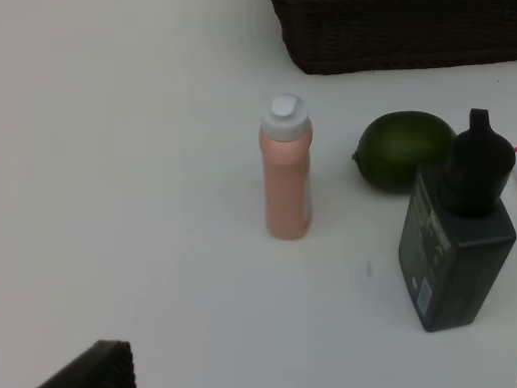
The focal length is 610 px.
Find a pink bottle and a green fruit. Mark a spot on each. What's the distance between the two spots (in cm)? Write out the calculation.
Pink bottle: pixel (285, 131), depth ≈ 35.3 cm
Green fruit: pixel (401, 141), depth ≈ 43.2 cm
Offset in the image plane ≈ 8.0 cm
Depth offset = 43.2 - 35.3 = 7.9 cm
Total distance = √(offset in the image plane² + depth offset²) = √(8.0² + 7.9²) = 11.2 cm
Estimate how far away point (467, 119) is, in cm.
51.4
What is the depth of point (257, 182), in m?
0.47
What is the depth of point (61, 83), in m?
0.53
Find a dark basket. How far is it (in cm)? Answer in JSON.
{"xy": [352, 18], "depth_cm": 48.3}
